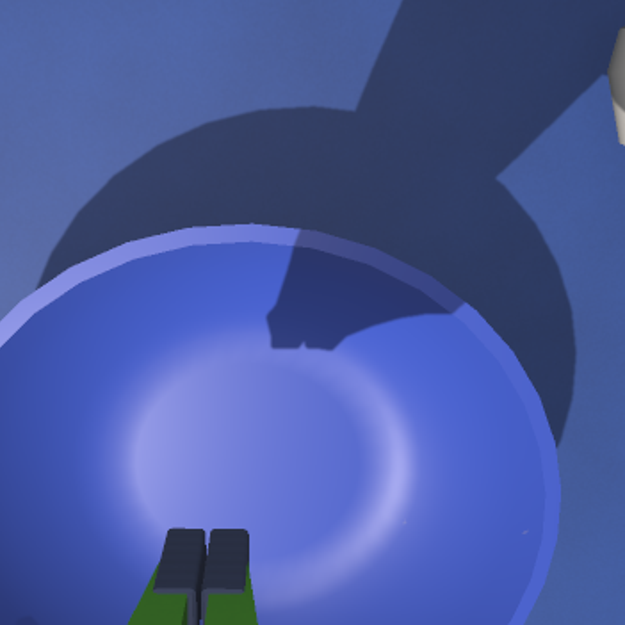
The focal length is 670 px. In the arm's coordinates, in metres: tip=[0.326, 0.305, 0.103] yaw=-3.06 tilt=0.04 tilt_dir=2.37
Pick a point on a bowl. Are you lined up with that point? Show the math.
Bowl: at (248, 428)
Spot straight below the gripper: (221, 430)
Error right in the image ≈ 0.006 m
Error up in the image ≈ 0.001 m
Image right, in the arm's axes = (cos(yaw), sin(yaw)) = (cos(-3.06), sin(-3.06)) = (-0.997, -0.082)
Image up, in the arm's axes = (-sin(yaw), cos(yaw)) = (0.082, -0.997)
Move = error right × image right + error up × image up = 0.006 × (-0.997, -0.082) + 0.001 × (0.082, -0.997) = (-0.006, -0.001) m
Target = tip + move = (0.326, 0.305) + (-0.006, -0.001) = (0.320, 0.304) m
Length of the move = √((-0.006)² + (-0.001)²) = 0.006 m
Lined up (within 0.02 m)? 0.006 < 0.02, so yes
